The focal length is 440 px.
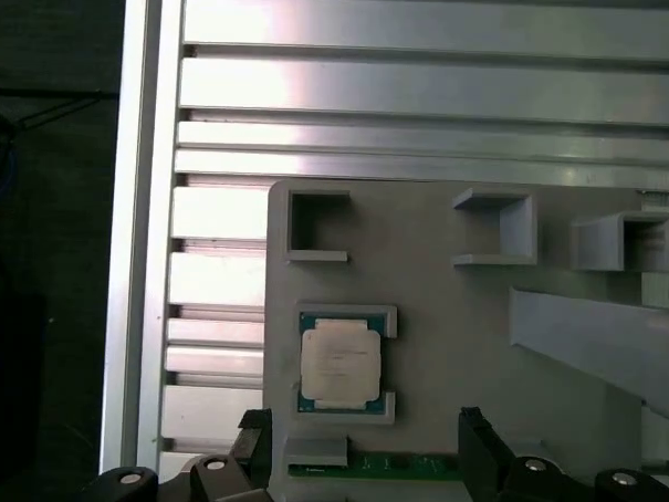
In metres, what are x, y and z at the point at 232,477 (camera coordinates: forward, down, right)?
(0.099, 0.051, -0.023)

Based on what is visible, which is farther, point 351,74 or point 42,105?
point 42,105

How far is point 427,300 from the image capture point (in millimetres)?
252

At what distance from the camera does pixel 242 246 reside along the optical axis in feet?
0.875

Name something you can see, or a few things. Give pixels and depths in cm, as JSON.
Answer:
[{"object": "cpu", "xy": [341, 362], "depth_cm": 23.8}]

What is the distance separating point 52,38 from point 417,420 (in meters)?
1.370

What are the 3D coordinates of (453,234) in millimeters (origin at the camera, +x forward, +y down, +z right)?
(253, -9, 69)

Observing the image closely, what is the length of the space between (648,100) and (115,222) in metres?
0.330

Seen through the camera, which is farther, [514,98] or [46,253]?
[46,253]

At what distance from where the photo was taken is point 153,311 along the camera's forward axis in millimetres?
264

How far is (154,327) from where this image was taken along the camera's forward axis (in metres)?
0.264

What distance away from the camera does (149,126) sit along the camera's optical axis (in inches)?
10.60

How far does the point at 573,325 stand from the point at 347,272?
0.118 meters

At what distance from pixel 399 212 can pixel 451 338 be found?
7.8cm

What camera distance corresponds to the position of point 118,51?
1.141 metres

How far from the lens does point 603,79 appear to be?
26.0 cm

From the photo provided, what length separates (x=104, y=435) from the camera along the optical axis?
0.262 m

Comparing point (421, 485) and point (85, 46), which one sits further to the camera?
point (85, 46)
